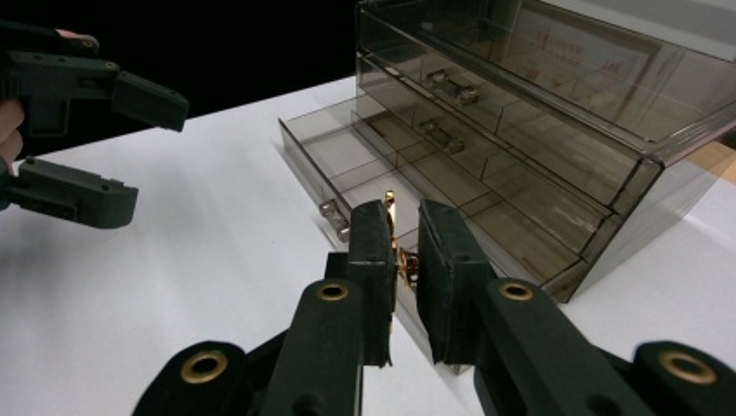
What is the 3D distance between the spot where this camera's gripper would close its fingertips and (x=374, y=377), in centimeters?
10.6

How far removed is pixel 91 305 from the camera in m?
0.216

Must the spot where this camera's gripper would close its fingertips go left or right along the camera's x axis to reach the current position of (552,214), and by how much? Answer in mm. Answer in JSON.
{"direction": "right", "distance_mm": 89}

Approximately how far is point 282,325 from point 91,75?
17.2 centimetres

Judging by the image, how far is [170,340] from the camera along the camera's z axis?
7.91 inches

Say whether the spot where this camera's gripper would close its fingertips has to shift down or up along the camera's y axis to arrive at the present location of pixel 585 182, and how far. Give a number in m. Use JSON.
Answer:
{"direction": "up", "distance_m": 0.021}

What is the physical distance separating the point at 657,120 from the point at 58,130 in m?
0.357

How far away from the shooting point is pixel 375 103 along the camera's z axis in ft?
1.008

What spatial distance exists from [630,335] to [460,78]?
170mm

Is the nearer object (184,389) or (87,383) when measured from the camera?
(184,389)

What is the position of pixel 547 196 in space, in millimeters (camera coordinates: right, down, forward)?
(95, -6, 196)

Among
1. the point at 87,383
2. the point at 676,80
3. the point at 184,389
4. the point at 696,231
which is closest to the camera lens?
the point at 184,389

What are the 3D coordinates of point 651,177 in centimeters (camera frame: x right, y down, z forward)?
(11.5, -1.3, 15.1)

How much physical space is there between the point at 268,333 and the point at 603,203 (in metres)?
0.180

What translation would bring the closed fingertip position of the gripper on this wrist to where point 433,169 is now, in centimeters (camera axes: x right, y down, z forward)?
(4.4, -4.0, 18.8)

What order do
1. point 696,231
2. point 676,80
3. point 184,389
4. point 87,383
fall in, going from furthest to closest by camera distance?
point 696,231, point 676,80, point 87,383, point 184,389

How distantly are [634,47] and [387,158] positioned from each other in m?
0.185

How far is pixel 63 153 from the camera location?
12.63 inches

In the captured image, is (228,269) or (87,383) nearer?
(87,383)

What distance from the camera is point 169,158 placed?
316 mm

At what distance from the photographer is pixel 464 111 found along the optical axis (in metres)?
0.227

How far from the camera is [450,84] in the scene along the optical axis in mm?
229

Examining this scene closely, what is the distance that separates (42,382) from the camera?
0.185 m

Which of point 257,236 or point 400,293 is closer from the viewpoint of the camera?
point 400,293

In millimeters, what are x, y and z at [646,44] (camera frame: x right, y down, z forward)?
(183, -108, 244)

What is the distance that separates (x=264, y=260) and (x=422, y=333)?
0.107 meters

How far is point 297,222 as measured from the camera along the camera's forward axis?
0.263m
